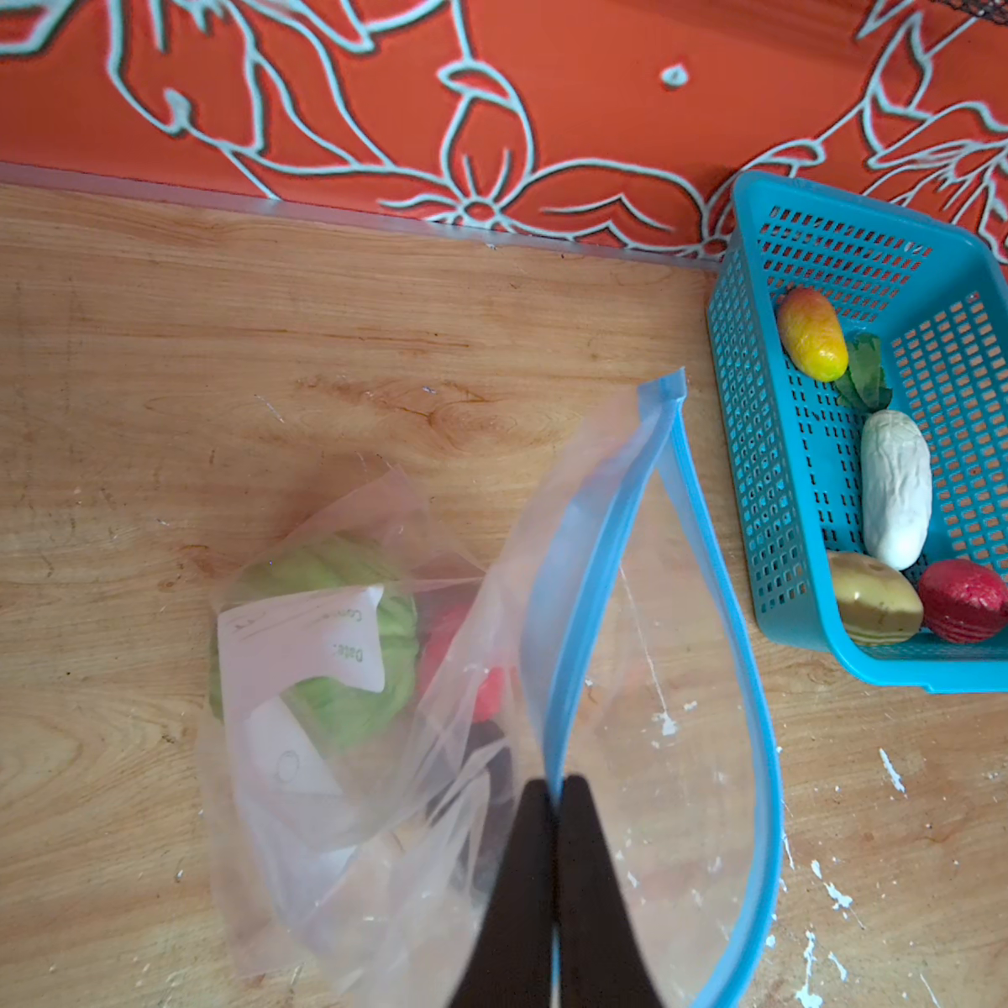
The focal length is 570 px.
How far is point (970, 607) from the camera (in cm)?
40.8
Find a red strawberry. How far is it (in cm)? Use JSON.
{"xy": [960, 590], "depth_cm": 41.4}
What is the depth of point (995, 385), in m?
0.461
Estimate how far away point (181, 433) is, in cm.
34.5
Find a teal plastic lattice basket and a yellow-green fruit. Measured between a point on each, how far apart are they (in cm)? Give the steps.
Teal plastic lattice basket: at (910, 278), depth ≈ 50.8 cm
Yellow-green fruit: at (809, 323), depth ≈ 48.2 cm
Difference in the image plane ≈ 11.2 cm
Depth difference = 50.8 − 48.2 = 2.6 cm
Total distance = √(difference in the image plane² + depth difference²) = √(11.2² + 2.6²) = 11.5 cm
